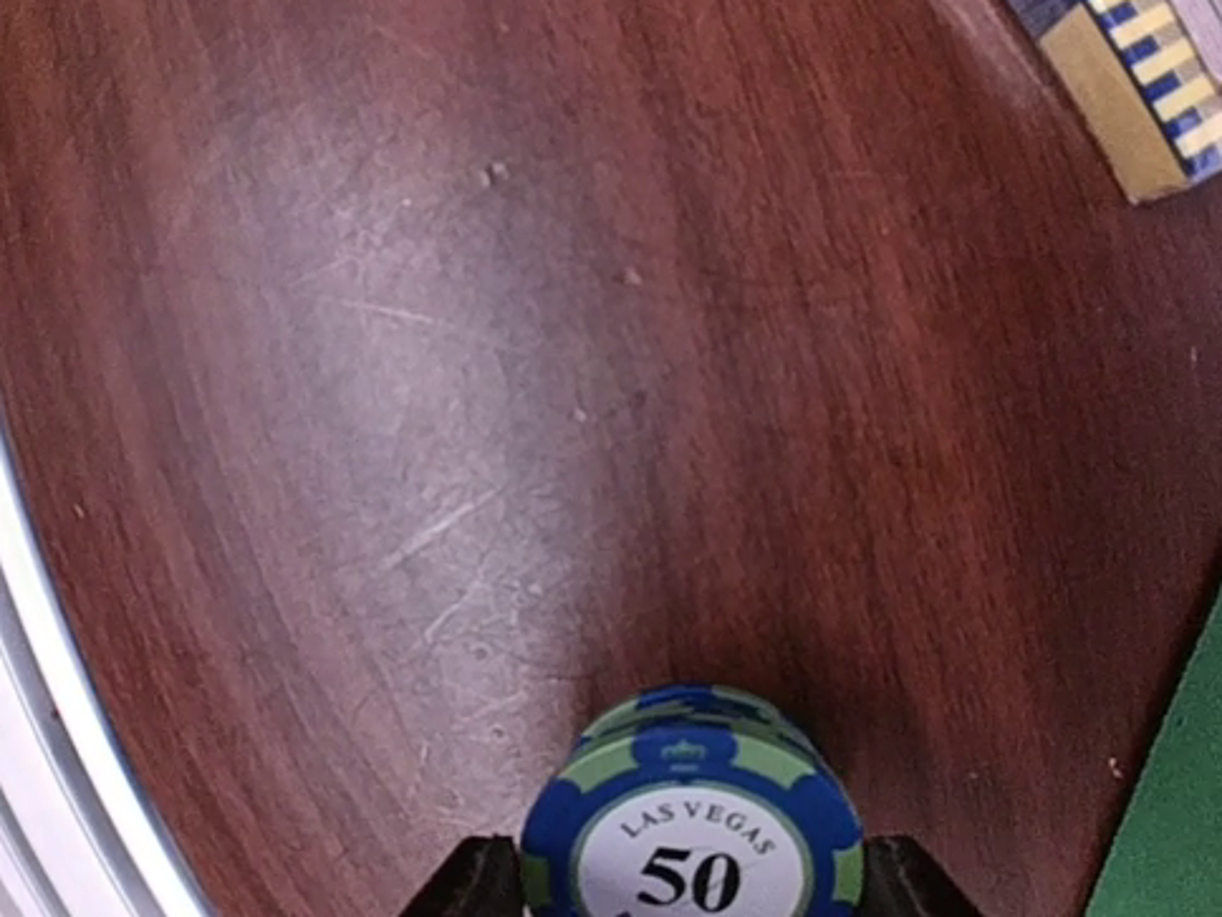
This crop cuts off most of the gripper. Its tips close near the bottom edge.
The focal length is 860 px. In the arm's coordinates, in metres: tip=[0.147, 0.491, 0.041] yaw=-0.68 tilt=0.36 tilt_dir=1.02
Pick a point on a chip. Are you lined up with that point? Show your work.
Chip: at (693, 847)
Going straight down, the gripper lands at: (688, 884)
Offset right in the picture ≈ 0.001 m
Offset up in the picture ≈ 0.010 m
Picture right, in the arm's axes = (cos(yaw), sin(yaw)) = (cos(-0.68), sin(-0.68)) = (0.778, -0.629)
Picture up, in the arm's axes = (-sin(yaw), cos(yaw)) = (0.629, 0.778)
Move = offset right × picture right + offset up × picture up = 0.001 × (0.778, -0.629) + 0.010 × (0.629, 0.778) = (0.007, 0.007) m
Goal = tip + move = (0.147, 0.491) + (0.007, 0.007) = (0.154, 0.498) m
Length of the move = √(0.007² + 0.007²) = 0.010 m
Lined up (within 0.02 m)? 0.010 < 0.02, so yes
